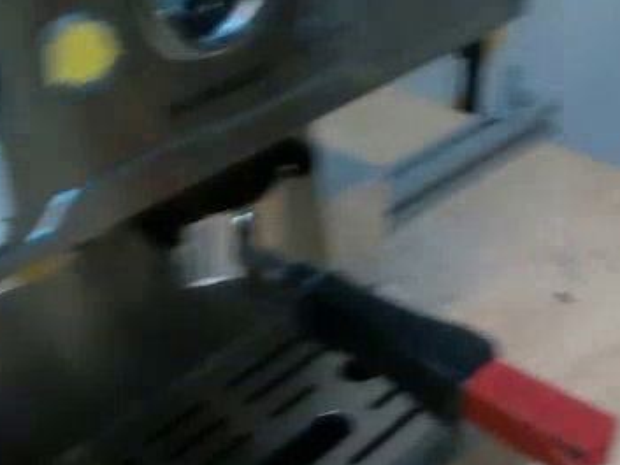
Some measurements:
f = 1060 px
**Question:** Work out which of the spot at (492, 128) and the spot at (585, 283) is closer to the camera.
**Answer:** the spot at (585, 283)

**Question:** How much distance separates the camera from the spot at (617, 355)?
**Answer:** 0.590 m

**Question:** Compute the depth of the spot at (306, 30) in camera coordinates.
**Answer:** 0.317 m

